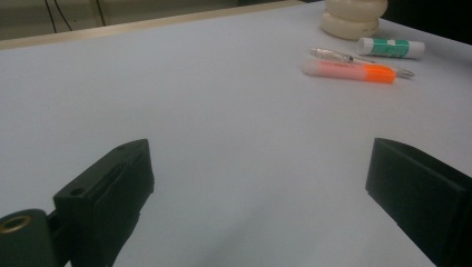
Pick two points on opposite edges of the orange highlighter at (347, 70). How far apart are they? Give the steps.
Physical size ≈ 12.2 cm
Opposite edges: (302, 66), (395, 75)
Size in pixels = √((395 − 302)² + (75 − 66)²) = 93 px
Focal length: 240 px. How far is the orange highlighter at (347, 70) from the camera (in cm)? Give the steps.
Depth = focal length × physical size ÷ size in pixels = 240 × 12.2 ÷ 93 = 31.5 cm
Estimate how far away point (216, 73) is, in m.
0.30
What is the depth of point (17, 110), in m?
0.23
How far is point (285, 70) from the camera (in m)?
0.33
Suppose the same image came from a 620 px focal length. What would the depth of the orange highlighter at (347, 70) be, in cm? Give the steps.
Depth = focal length × physical size ÷ size in pixels = 620 × 12.2 ÷ 93 = 81.3 cm
